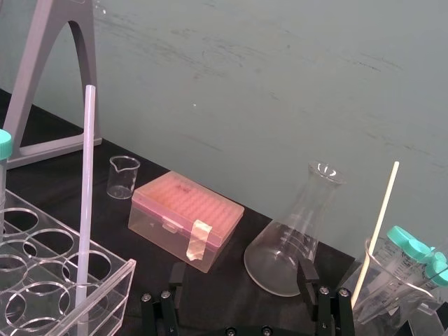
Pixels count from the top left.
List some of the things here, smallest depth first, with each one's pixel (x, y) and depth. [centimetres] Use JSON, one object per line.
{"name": "white plastic rod", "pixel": [363, 271], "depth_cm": 27.7}
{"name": "pink pipette tip box", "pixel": [185, 218], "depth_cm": 30.4}
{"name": "glass Erlenmeyer flask", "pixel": [271, 260], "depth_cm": 31.0}
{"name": "gray plastic stand", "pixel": [50, 16], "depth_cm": 31.9}
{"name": "small glass beaker", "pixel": [123, 169], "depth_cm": 38.9}

